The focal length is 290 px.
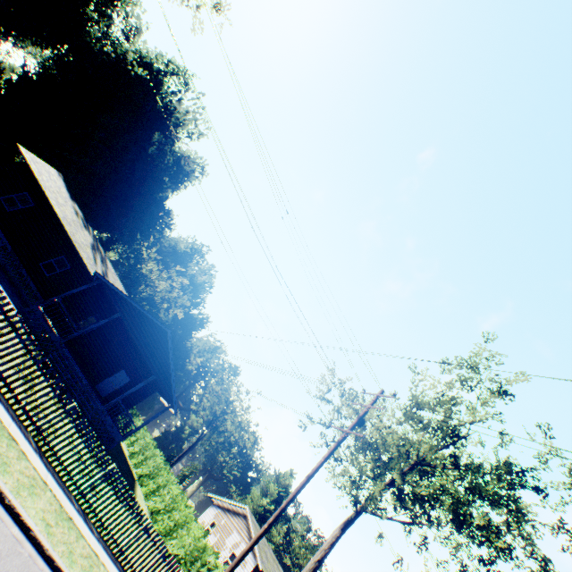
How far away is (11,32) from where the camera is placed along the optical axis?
4572cm

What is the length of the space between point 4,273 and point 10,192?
5.75 meters

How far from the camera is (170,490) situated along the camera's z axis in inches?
877

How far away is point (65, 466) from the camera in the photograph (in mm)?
8875

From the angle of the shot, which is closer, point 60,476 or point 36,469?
point 36,469

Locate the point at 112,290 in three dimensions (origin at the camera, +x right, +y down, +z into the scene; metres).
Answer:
(-11.62, 0.27, 19.12)

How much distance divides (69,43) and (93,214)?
28.7 meters

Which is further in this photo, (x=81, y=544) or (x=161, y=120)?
(x=161, y=120)

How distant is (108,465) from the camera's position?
951 cm

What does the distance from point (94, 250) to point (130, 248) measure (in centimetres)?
5238

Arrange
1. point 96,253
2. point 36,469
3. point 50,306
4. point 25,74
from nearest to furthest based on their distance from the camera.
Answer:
point 36,469
point 50,306
point 96,253
point 25,74

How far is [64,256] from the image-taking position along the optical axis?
21.8m

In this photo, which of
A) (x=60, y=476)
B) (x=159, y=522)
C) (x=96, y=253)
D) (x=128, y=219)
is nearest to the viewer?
(x=60, y=476)

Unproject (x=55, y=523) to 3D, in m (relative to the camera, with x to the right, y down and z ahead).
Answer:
(-5.45, 5.62, 6.78)

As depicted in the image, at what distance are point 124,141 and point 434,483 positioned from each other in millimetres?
52195

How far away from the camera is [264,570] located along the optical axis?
81.7ft

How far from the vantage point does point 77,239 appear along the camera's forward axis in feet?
72.5

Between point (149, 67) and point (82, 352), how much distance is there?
50.3 meters

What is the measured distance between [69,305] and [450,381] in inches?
1080

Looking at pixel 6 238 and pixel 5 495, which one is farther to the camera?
pixel 6 238

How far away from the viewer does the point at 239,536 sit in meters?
28.8

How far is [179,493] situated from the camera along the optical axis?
2155cm

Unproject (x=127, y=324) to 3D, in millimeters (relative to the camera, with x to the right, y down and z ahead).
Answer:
(-10808, 2649, 19484)
